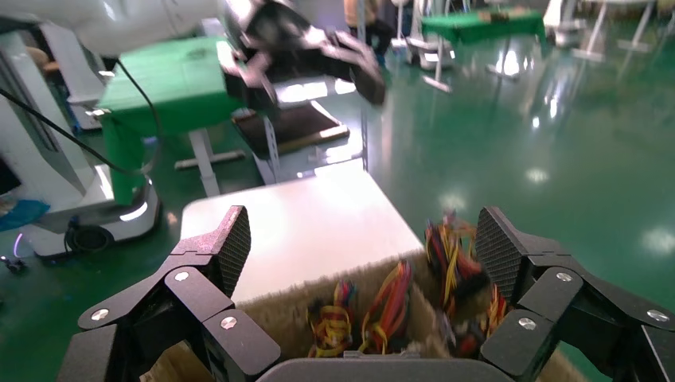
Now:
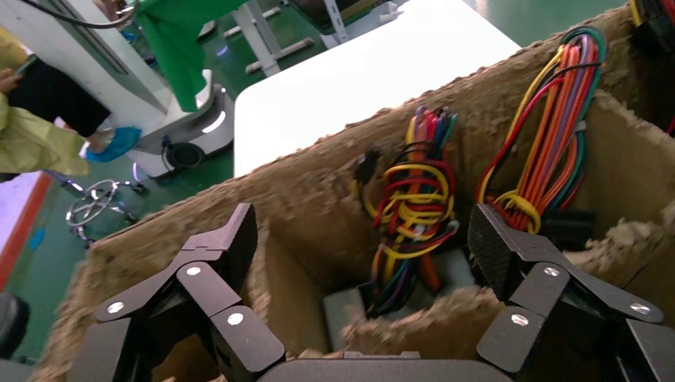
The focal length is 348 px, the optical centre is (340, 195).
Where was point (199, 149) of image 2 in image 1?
[109, 234]
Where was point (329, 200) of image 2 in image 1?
[289, 319]
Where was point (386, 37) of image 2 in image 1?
[313, 187]
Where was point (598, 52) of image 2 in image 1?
[410, 272]
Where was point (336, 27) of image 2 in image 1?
[272, 158]
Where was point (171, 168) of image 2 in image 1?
[69, 249]
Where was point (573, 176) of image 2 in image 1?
[403, 320]
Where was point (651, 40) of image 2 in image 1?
[434, 265]
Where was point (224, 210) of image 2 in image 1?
hidden
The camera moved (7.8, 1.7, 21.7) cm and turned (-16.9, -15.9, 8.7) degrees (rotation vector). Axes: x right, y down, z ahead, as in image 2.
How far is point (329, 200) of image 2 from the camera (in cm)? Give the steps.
Match in image 1: (289, 319)
Lens distortion: small
Without the rotation = (289, 319) rotated by (16.9, 15.9, -8.7) degrees = (397, 210)
Disparity in x = 397 − 329 = 68 px
Pixels from centre = 397 − 340 = 57 px
Depth = (focal length × move right − pixels from centre × move ahead) / disparity = (348 × 7.8 − 57 × 21.7) / 68 = (2714.4 − 1236.9) / 68 = 1477.5 / 68 = 21.7 cm
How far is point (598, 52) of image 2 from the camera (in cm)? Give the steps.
Match in image 1: (410, 272)
Lens distortion: small
Without the rotation = (410, 272) rotated by (16.9, 15.9, -8.7) degrees = (522, 150)
Disparity in y = 150 − 52 = 98 px
Pixels from centre = 150 − 195 = -45 px
Depth = (focal length × move down − pixels from centre × move ahead) / disparity = (348 × 1.7 − (-45) × 21.7) / 98 = (591.6 − (-976.5)) / 98 = 1568.1 / 98 = 16.0 cm
